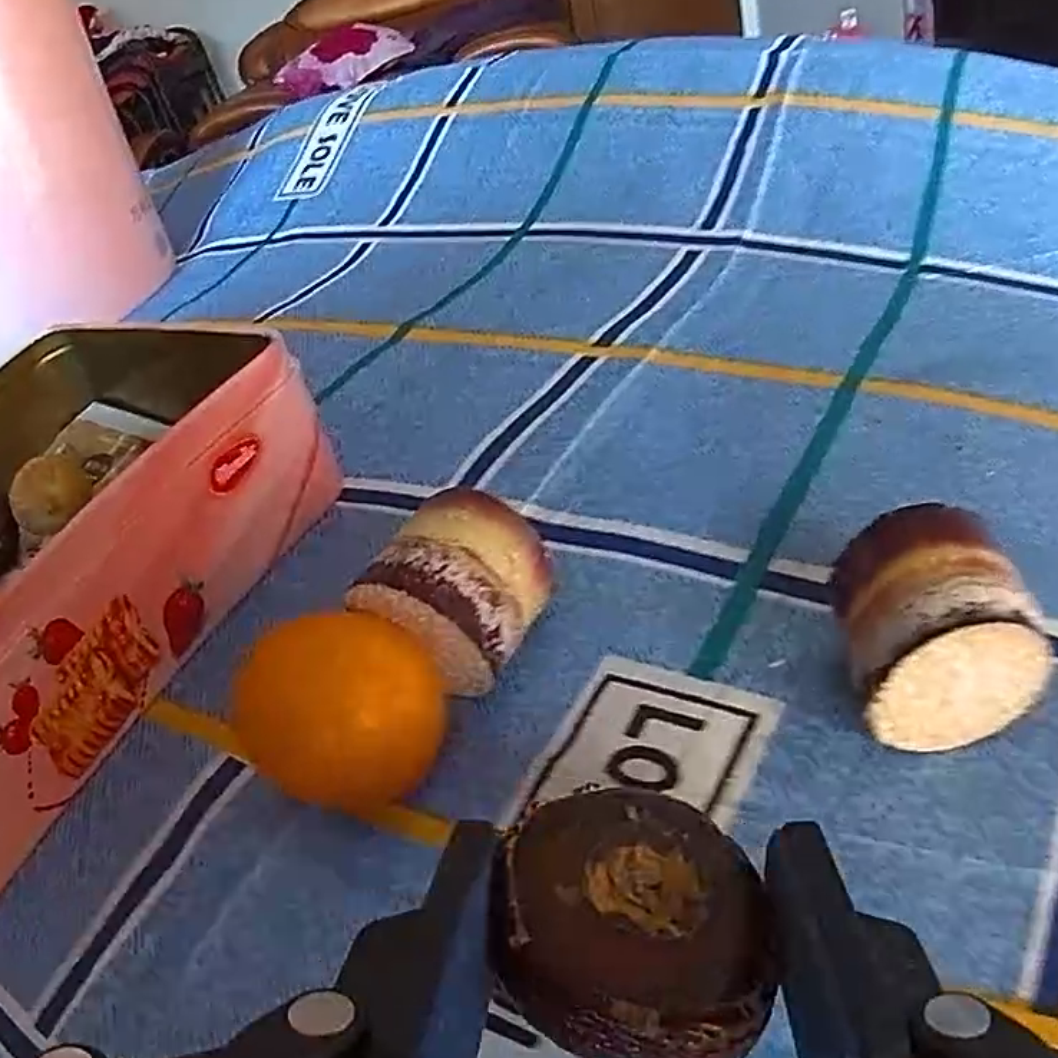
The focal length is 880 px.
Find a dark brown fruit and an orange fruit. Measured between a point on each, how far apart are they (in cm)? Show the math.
Dark brown fruit: pixel (631, 916), depth ≈ 10.1 cm
Orange fruit: pixel (336, 703), depth ≈ 13.9 cm
Offset across the image ≈ 5.3 cm
Depth offset = 13.9 - 10.1 = 3.8 cm
Straight-line distance = √(offset across the image² + depth offset²) = √(5.3² + 3.8²) = 6.5 cm
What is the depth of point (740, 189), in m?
0.305
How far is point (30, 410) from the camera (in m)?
0.263
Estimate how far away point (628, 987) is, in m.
0.096
